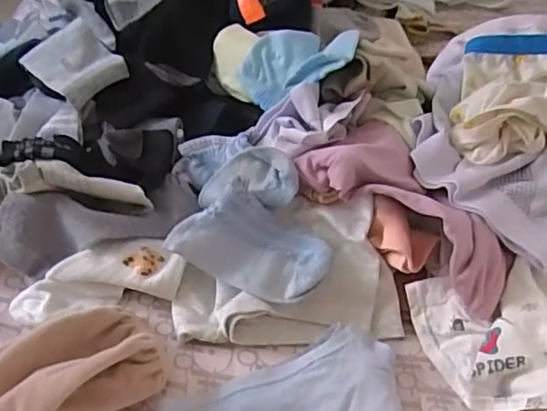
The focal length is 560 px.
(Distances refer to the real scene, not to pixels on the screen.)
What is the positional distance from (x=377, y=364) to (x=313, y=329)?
0.06m

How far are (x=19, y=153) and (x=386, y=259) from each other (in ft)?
1.08

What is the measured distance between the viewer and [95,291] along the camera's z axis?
1.582ft

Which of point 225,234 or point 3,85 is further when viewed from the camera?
point 3,85

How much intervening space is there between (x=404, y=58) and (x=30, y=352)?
0.52 m

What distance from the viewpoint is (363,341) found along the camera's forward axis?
1.428 ft

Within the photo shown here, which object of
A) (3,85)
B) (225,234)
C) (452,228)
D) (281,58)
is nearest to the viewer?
(452,228)

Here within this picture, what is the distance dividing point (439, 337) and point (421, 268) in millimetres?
58

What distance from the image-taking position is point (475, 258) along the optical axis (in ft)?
1.41

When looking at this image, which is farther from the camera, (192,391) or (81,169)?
(81,169)

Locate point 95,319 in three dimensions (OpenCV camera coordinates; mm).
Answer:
(-136, 87, 427)

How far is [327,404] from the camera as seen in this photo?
410 millimetres

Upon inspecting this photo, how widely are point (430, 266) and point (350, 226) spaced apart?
0.08m

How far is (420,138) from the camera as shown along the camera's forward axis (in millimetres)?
514

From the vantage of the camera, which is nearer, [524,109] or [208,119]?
[524,109]

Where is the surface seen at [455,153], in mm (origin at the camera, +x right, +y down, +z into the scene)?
(164, -47, 505)

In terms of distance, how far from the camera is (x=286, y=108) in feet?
1.77

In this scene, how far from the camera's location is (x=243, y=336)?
1.483 feet

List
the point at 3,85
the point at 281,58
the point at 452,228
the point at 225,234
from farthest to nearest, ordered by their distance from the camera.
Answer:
the point at 3,85 → the point at 281,58 → the point at 225,234 → the point at 452,228

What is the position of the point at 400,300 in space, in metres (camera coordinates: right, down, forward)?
(0.107, 0.079, 0.469)

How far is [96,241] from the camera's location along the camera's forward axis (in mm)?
477

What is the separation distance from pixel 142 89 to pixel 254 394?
35.9 cm

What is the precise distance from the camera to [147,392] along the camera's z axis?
40.9 cm
